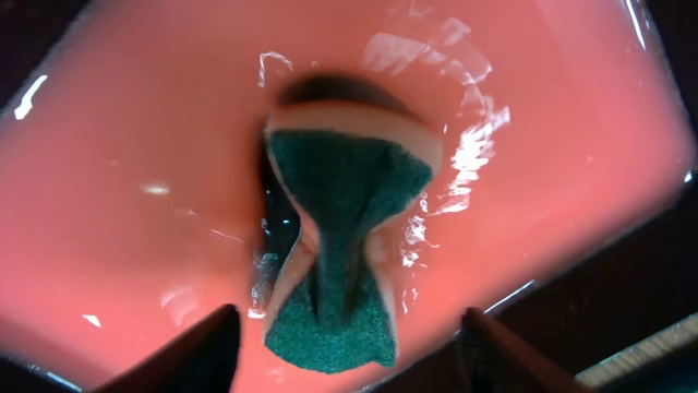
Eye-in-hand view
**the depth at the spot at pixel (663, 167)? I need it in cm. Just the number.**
12.4

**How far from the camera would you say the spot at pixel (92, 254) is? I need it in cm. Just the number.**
12.9

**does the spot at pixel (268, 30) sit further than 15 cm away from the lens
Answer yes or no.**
no

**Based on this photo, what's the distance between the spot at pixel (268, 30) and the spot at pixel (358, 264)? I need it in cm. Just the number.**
7.3

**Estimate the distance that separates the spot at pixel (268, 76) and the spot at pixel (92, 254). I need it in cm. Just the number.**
9.4

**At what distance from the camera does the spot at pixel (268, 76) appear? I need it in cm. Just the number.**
10.5

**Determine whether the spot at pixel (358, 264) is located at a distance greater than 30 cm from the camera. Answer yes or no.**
no

